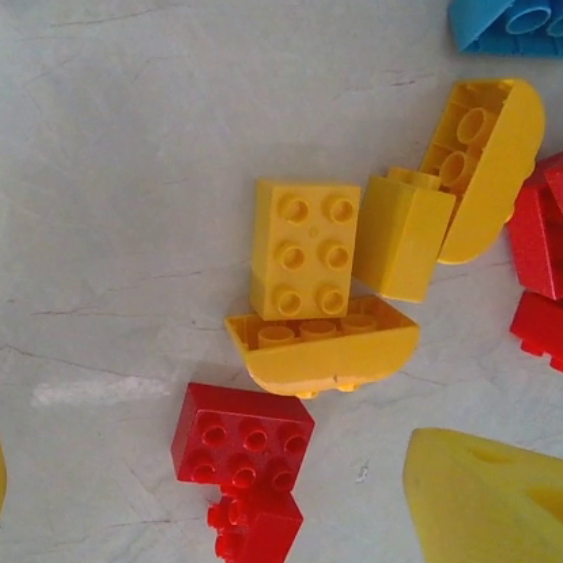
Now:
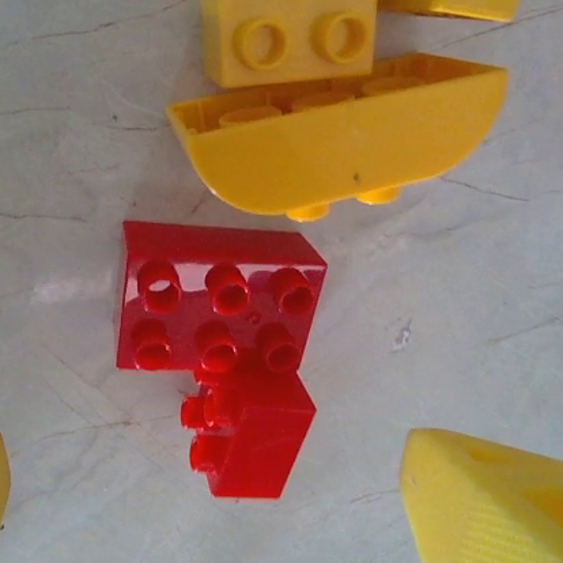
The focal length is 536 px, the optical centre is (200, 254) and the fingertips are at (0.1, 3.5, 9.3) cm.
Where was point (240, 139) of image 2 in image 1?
[272, 355]
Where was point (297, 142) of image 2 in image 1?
[303, 357]
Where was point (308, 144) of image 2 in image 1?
[309, 359]
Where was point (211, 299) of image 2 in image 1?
[243, 439]
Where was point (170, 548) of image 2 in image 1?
out of view
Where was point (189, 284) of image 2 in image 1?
[229, 428]
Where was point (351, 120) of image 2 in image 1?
[334, 347]
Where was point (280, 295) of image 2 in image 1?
[285, 440]
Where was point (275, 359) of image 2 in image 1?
[278, 482]
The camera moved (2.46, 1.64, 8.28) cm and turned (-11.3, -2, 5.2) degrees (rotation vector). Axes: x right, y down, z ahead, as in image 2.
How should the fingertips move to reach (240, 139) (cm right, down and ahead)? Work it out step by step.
In image 1: (272, 355)
Lens distortion: small
Without the rotation = (272, 355) rotated by (11.3, 2, -5.2) degrees = (294, 241)
Shift in y = 241 - 139 = 102 px
Pixels from centre = 241 - 254 = -13 px
Depth = (focal length * move down - pixels from centre * move ahead) / shift = (536 * 1.64 - (-13) * 8.28) / 102 = (879.04 - (-107.64)) / 102 = 986.68 / 102 = 9.7 cm
Right of the camera = (x - centre x) * depth / focal length = (240 - 200) * 9.7 / 536 = 0.7 cm
Down from the camera = (y - centre y) * depth / focal length = (139 - 254) * 9.7 / 536 = -2.1 cm
Offset = (right, down, depth) - fingertips = (0.7, -2.1, 9.7) - (0.1, 3.5, 9.3) = (0.6, -5.6, 0.4) cm
If I closed now, would that point be between the fingertips? no
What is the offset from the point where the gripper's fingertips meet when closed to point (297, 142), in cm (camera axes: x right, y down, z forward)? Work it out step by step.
In image 1: (303, 357)
Lens distortion: small
Without the rotation = (303, 357) rotated by (11.3, 2, -5.2) degrees = (325, 240)
Shift in y = 240 - 142 = 98 px
Pixels from centre = 240 - 254 = -14 px
Depth = (focal length * move down - pixels from centre * move ahead) / shift = (536 * 1.64 - (-14) * 8.28) / 98 = (879.04 - (-115.92)) / 98 = 994.96 / 98 = 10.2 cm
Right of the camera = (x - centre x) * depth / focal length = (297 - 200) * 10.2 / 536 = 1.8 cm
Down from the camera = (y - centre y) * depth / focal length = (142 - 254) * 10.2 / 536 = -2.1 cm
Offset = (right, down, depth) - fingertips = (1.8, -2.1, 10.2) - (0.1, 3.5, 9.3) = (1.7, -5.6, 0.9) cm
If I closed now, would that point be between the fingertips? no
